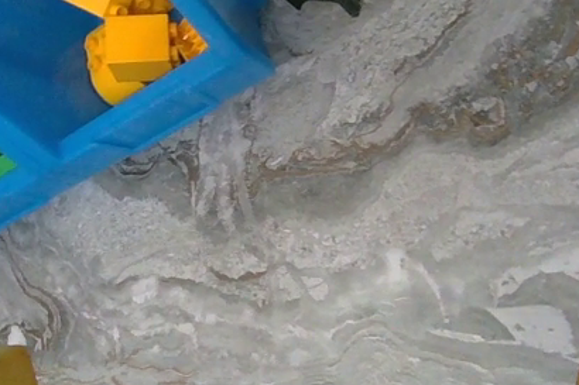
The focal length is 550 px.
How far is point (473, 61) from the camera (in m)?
0.276
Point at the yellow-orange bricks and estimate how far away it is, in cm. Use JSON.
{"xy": [132, 34], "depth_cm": 34.1}
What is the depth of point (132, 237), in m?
0.369
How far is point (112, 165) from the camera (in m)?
0.390
